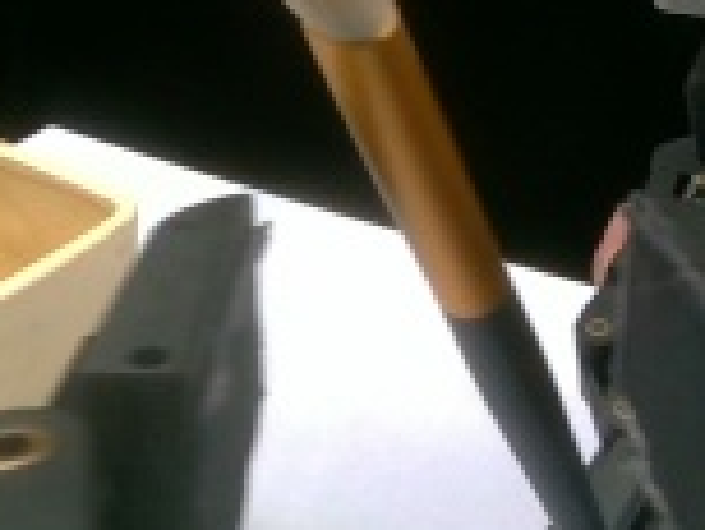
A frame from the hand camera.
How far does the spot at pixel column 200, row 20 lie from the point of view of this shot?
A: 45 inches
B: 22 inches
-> A: 45 inches
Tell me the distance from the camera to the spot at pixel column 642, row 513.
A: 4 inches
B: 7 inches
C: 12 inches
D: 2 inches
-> B: 7 inches
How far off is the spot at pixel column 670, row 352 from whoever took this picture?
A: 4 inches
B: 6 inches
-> A: 4 inches
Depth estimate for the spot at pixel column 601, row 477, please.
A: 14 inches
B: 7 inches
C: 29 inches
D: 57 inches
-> B: 7 inches
